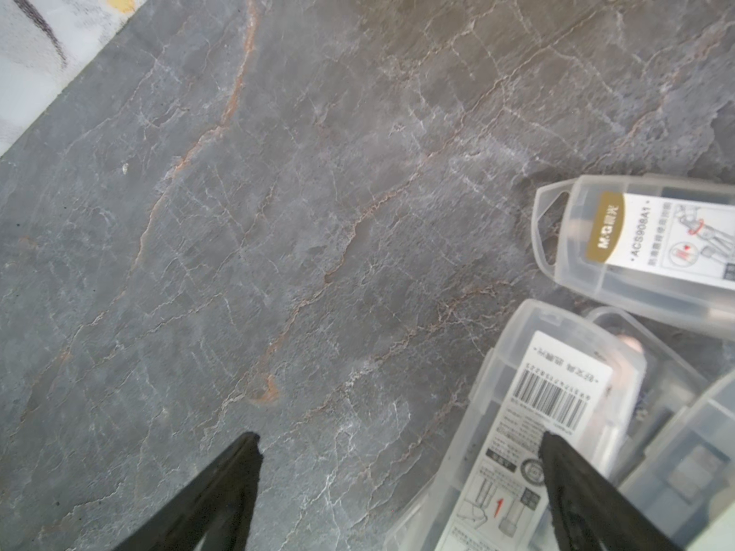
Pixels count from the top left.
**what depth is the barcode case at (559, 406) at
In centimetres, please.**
8.9 centimetres.

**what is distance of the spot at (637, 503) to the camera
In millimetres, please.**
92 millimetres.

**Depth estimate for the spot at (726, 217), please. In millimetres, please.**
79 millimetres.

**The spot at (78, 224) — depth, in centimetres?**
24.1 centimetres.

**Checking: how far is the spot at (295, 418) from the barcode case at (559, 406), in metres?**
0.128 metres.

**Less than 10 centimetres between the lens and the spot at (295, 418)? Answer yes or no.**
No.

